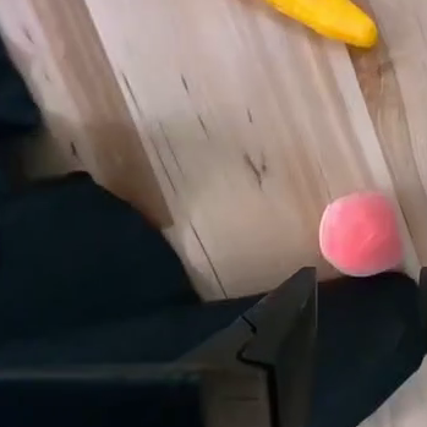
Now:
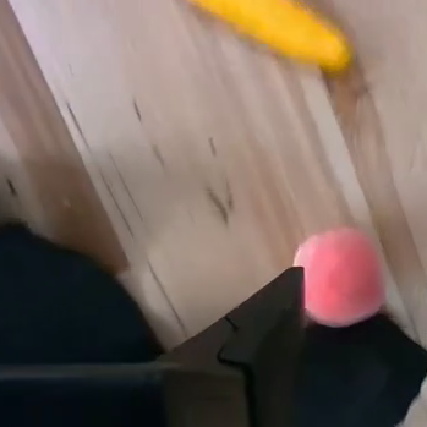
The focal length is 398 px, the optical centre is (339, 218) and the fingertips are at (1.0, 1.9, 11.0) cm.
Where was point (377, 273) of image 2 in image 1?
[396, 233]
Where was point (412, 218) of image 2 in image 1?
out of view
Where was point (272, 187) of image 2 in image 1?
[302, 154]
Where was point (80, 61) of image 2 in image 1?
[136, 37]
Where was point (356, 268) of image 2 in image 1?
[377, 228]
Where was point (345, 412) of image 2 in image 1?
[364, 360]
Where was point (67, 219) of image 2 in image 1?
[120, 175]
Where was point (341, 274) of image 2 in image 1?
[364, 233]
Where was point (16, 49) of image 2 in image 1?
[82, 26]
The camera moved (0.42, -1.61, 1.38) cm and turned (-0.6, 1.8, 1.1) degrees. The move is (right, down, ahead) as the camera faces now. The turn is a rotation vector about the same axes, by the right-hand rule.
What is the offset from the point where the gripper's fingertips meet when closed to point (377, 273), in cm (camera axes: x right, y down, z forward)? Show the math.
In image 1: (396, 233)
Lens distortion: small
With the camera's turn undone = (396, 233) rotated by (0.6, -1.8, -1.1) degrees = (384, 228)
Shift in y = 228 - 273 = -45 px
Pixels from centre = 228 - 218 = 10 px
Depth = (focal length * move down - pixels from centre * move ahead) / shift = (398 * (-1.61) - 10 * 1.38) / (-45) = (-640.78 - 13.8) / (-45) = -654.58 / (-45) = 14.5 cm
Right of the camera = (x - centre x) * depth / focal length = (377 - 339) * 14.5 / 398 = 1.4 cm
Down from the camera = (y - centre y) * depth / focal length = (273 - 218) * 14.5 / 398 = 2.0 cm
From the fingertips = (right, down, depth) - fingertips = (1.4, 2.0, 14.5) - (1.0, 1.9, 11.0) = (0.4, 0.1, 3.5) cm
Is that point where the fingertips would close? no
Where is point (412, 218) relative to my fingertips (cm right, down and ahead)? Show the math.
In image 1: out of view, so can't triangulate
Depth by eye ≈ 15.5 cm
Right of the camera = (x - centre x) * depth / focal length = (412 - 339) * 15.5 / 398 = 2.8 cm
Down from the camera = (y - centre y) * depth / focal length = (218 - 218) * 15.5 / 398 = 0.0 cm
From the fingertips = (right, down, depth) - fingertips = (2.8, 0.0, 15.5) - (1.0, 1.9, 11.0) = (1.8, -1.9, 4.5) cm
Is that point where the fingertips would close? no
